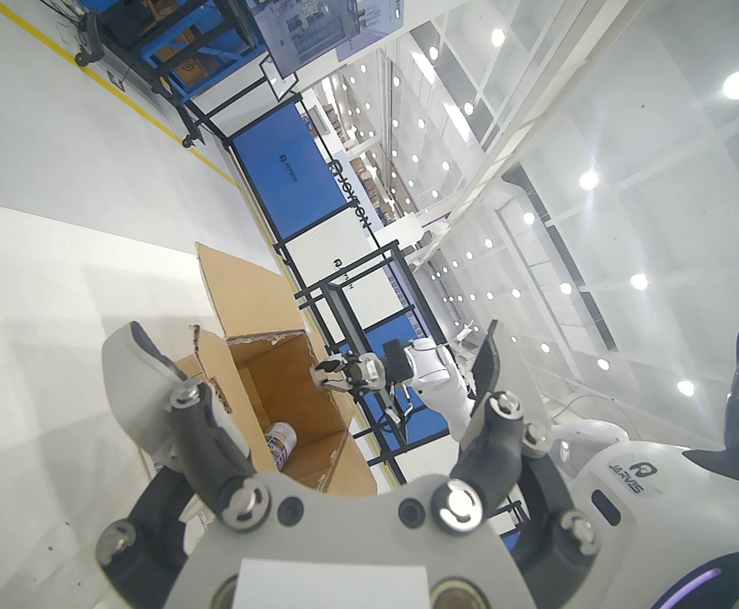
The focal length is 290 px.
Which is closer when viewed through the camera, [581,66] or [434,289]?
[581,66]

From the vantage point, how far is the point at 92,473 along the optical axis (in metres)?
0.25

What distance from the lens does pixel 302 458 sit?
51.8 centimetres

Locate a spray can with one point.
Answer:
(281, 438)

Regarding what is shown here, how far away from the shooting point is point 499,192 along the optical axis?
5.29 meters

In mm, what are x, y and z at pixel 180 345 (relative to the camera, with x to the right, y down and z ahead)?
(-320, 70, 457)

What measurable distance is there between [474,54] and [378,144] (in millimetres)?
2191

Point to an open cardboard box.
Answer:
(250, 326)

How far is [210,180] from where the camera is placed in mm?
2582

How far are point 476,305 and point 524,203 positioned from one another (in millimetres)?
2300

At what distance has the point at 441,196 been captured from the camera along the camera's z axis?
5.86 m

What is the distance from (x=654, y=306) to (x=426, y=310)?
15.101 ft

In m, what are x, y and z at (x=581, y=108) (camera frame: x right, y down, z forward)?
(2.797, -2.581, 3.716)

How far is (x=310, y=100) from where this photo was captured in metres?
3.79

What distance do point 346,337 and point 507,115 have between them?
469.5cm

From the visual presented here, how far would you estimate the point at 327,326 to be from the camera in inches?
140.47

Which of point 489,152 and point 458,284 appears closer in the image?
point 489,152

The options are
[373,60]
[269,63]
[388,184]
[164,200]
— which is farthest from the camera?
[388,184]

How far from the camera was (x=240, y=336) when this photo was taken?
13.33 inches
